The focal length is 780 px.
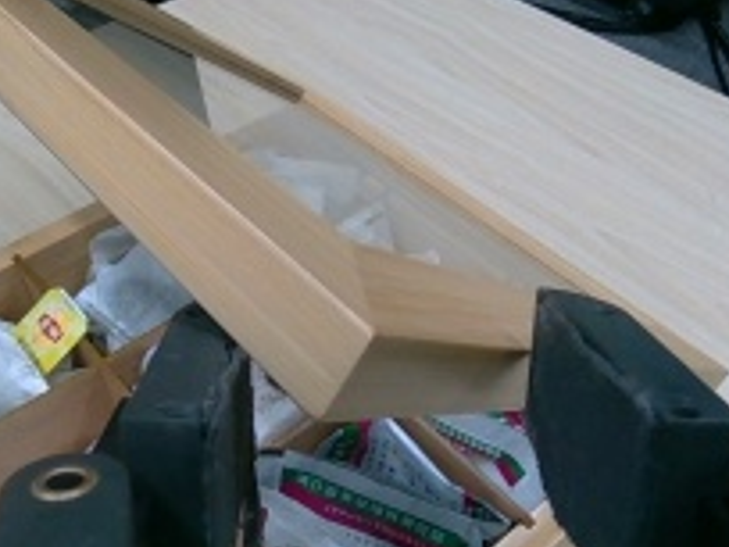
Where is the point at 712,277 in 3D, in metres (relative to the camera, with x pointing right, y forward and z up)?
(0.180, 0.412, -0.002)

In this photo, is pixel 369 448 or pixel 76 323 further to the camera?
pixel 76 323

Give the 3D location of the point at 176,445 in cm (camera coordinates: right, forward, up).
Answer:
(-1.7, 6.9, -1.6)

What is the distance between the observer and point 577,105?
517mm

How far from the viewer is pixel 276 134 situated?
366 millimetres

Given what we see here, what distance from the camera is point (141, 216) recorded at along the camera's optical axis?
0.092 meters

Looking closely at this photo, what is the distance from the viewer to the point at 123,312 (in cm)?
28.8

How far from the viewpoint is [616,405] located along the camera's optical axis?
0.078m

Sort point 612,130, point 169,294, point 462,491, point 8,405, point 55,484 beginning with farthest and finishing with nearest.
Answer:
point 612,130 → point 169,294 → point 8,405 → point 462,491 → point 55,484

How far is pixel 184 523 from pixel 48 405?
217mm

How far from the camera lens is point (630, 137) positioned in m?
0.494

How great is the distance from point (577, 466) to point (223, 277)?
4.4cm

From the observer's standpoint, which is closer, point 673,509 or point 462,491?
point 673,509

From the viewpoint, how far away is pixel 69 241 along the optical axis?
31.8cm

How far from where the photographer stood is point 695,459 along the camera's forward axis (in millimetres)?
72

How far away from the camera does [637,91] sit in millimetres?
529

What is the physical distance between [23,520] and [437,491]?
0.639ft

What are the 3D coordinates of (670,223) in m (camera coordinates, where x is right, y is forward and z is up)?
(0.168, 0.440, 0.027)

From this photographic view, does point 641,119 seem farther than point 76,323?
Yes

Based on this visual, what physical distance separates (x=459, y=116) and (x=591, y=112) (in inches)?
3.38

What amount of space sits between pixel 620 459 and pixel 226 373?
4.0 cm

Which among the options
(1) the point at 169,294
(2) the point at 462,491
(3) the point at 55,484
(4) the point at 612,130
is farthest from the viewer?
(4) the point at 612,130

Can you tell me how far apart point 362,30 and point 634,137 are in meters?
0.211
